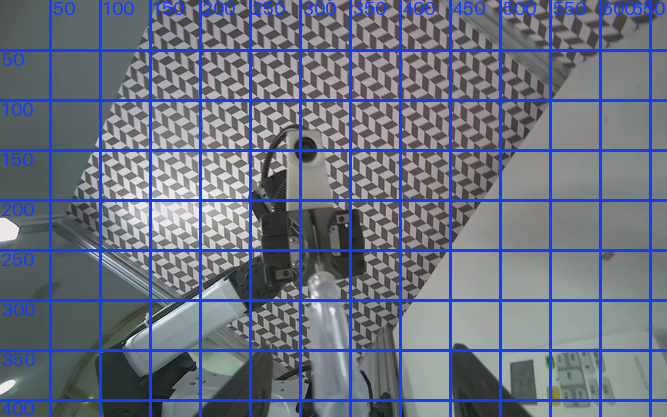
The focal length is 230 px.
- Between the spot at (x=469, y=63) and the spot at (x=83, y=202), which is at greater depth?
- Of the spot at (x=469, y=63) and the spot at (x=83, y=202), the camera is farther from the spot at (x=83, y=202).
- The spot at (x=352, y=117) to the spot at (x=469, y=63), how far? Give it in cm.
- From the spot at (x=352, y=117) to the spot at (x=469, y=63) it is 30.7 cm.
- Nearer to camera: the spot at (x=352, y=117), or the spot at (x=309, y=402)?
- Between the spot at (x=352, y=117) and the spot at (x=309, y=402), the one that comes first in depth is the spot at (x=309, y=402).
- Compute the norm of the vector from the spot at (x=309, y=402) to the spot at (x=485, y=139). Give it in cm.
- The spot at (x=485, y=139) lies at a distance from the spot at (x=309, y=402) of about 65.7 cm.
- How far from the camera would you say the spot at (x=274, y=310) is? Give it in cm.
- Looking through the camera, the spot at (x=274, y=310) is about 66.7 cm away.
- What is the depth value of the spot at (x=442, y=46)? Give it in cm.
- The spot at (x=442, y=46) appears at a camera distance of 56.5 cm.
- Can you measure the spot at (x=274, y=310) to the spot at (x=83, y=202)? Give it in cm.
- distance from the spot at (x=274, y=310) to the spot at (x=83, y=202) is roughly 63.3 cm
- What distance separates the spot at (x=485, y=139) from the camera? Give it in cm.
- The distance from the camera to the spot at (x=485, y=139) is 59.1 cm.
